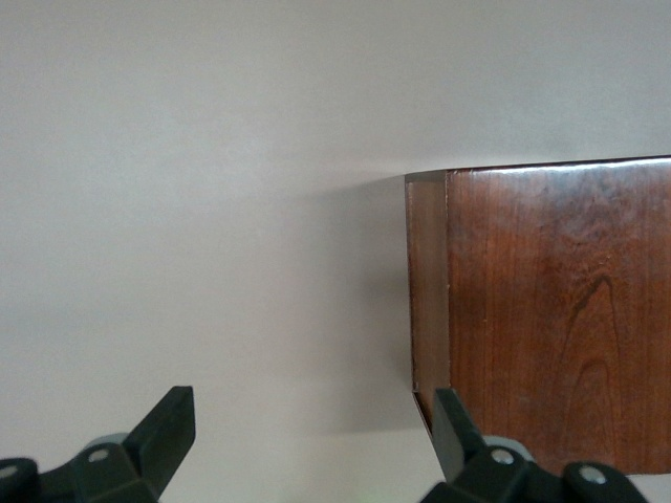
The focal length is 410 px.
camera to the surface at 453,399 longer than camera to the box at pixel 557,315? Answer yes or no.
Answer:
no
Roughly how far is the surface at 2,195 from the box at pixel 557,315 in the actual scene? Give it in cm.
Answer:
Roughly 74.7 cm in a straight line.
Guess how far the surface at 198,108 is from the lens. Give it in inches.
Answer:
Close to 22.5 in.
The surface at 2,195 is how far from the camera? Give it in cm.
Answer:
The depth is 58.6 cm.
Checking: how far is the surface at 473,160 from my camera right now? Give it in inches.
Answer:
Looks like 23.4 in.
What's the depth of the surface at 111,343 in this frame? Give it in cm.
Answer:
62.7 cm.
